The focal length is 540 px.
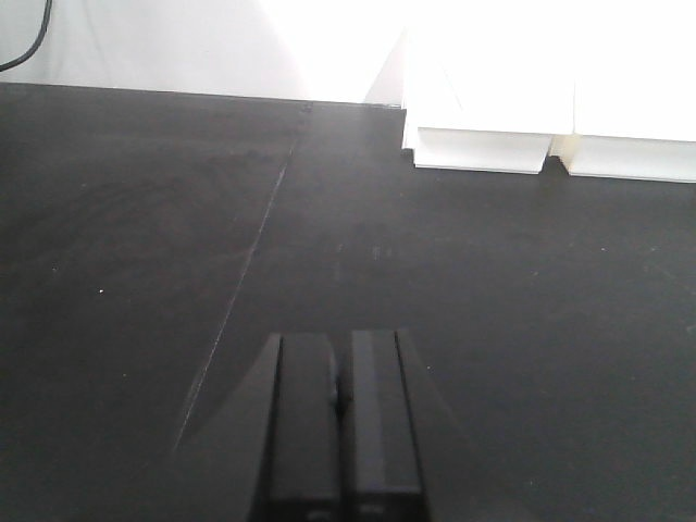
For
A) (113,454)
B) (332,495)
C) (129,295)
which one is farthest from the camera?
(129,295)

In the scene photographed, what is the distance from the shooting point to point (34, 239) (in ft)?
1.427

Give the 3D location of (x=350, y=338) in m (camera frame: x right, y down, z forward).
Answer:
(0.008, 0.065, 0.347)

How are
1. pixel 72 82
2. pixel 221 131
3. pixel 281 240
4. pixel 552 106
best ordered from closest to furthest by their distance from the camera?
pixel 281 240 → pixel 552 106 → pixel 221 131 → pixel 72 82

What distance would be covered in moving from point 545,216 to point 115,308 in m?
0.366

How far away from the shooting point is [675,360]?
1.108ft

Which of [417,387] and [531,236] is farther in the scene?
[531,236]

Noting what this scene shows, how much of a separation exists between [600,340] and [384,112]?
445 millimetres

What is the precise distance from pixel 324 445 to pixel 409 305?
0.994ft

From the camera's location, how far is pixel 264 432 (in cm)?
7.8

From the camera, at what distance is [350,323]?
35.9cm

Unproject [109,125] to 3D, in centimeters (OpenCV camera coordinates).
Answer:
(-27.7, -13.6, 65.0)

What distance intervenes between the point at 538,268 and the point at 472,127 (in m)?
0.166

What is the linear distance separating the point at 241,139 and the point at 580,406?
0.457 metres

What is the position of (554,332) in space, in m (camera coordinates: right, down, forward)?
(0.143, 0.062, 0.357)

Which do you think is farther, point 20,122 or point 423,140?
point 20,122

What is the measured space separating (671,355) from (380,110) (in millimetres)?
479

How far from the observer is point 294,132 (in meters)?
0.649

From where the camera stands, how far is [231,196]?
19.98 inches

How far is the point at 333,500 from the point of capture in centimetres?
7.0

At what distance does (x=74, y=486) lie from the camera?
0.256m

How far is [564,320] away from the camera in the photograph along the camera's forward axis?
0.367m

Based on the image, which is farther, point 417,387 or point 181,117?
point 181,117
